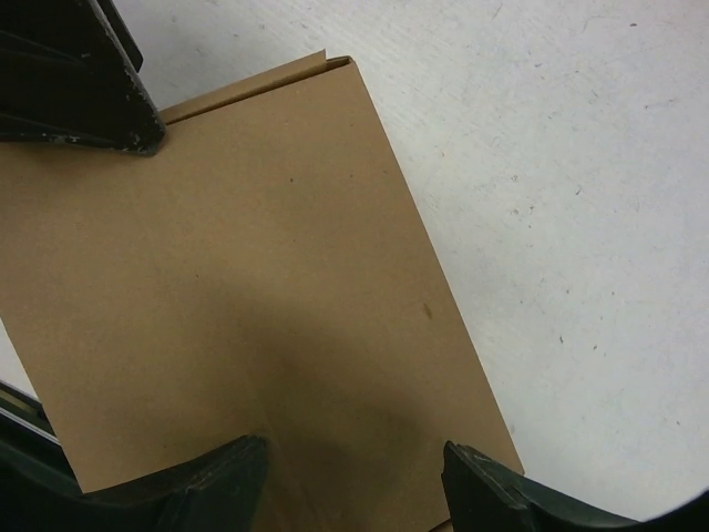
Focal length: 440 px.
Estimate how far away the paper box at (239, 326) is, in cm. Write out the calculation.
True size ≈ 13.9 cm
Endpoints: (45, 407), (431, 248)
Apparent size = √((431 - 45)² + (407 - 248)²) = 417 px
Depth = focal length · true size / apparent size = 440 · 13.9 / 417 = 14.7 cm
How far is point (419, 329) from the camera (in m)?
0.156
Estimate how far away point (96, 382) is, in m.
0.142
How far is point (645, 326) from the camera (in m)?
0.235
